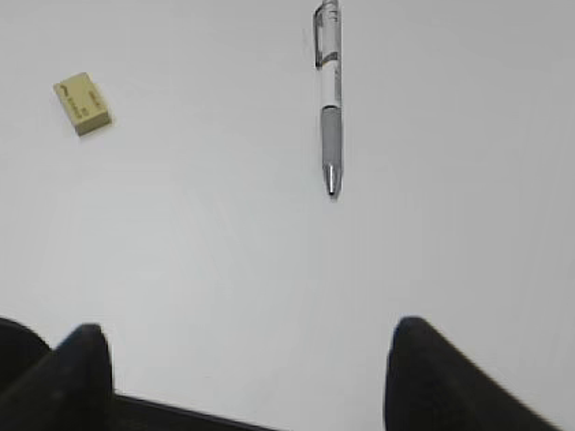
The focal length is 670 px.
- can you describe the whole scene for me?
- a white tabletop is seen from above, with a small yellowish block at the upper left and a white and grey pen near the top middle. two dark gripper fingers show at the bottom edge, and neither is holding anything. the rest of the surface is mostly empty.
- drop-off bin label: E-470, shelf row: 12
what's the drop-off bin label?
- the drop-off bin label is E-470.
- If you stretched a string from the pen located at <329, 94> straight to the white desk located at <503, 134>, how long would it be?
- about 101 millimetres
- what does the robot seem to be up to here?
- maybe picking up something from the table
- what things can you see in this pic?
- there's a pen, a small yellowish block, a white tabletop and two dark gripper fingers.
